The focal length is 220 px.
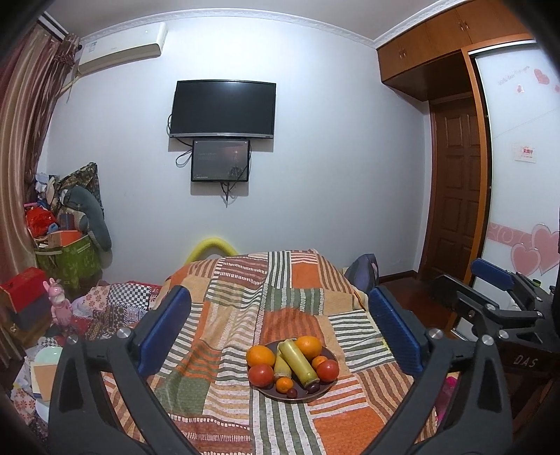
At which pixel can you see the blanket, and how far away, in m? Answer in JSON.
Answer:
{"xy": [280, 280], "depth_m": 0.786}

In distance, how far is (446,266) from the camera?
1.661 metres

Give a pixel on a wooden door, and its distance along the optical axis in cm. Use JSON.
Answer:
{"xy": [454, 182], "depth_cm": 155.7}

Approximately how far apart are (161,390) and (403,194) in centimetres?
225.7

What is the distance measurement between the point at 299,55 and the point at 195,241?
5.615 ft

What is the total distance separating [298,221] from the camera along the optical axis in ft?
5.422

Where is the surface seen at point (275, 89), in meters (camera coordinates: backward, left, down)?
(-1.332, 0.039, -0.988)

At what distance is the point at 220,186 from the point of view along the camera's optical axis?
57.35 inches

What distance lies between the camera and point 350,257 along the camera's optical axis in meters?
1.855

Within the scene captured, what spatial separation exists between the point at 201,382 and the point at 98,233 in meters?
1.458

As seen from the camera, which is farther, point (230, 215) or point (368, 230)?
point (368, 230)

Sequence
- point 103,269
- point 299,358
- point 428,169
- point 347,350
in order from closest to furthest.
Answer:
1. point 299,358
2. point 347,350
3. point 103,269
4. point 428,169

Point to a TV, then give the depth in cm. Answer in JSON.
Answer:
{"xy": [222, 108], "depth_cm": 127.5}

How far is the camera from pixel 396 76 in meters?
1.372

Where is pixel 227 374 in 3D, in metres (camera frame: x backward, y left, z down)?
(-0.364, 0.112, 0.313)

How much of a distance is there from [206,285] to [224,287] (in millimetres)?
64

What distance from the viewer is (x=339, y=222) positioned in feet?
5.737

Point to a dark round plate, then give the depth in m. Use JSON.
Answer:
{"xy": [302, 392], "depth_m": 0.322}

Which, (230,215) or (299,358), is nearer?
(299,358)

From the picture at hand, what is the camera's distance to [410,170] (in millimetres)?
1850

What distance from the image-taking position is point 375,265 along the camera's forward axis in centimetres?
163.6
